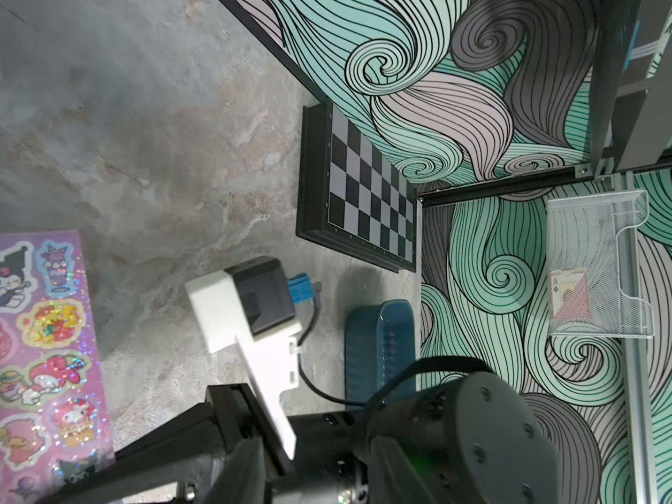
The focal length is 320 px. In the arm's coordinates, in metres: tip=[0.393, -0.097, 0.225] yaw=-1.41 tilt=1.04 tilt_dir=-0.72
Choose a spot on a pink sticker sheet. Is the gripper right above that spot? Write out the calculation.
Pink sticker sheet: at (8, 352)
Where the gripper would land: (74, 370)
Error right in the picture ≈ -0.053 m
Error up in the picture ≈ 0.026 m
Picture right, in the arm's axes = (cos(yaw), sin(yaw)) = (cos(-1.41), sin(-1.41)) = (0.160, -0.987)
Picture up, in the arm's axes = (-sin(yaw), cos(yaw)) = (0.987, 0.160)
Move = error right * picture right + error up * picture up = -0.053 * (0.160, -0.987) + 0.026 * (0.987, 0.160) = (0.017, 0.056) m
Target = tip + move = (0.393, -0.097) + (0.017, 0.056) = (0.410, -0.041) m
Length of the move = sqrt(0.017^2 + 0.056^2) = 0.059 m
Lined up (within 0.02 m)? 0.059 >= 0.02, so no
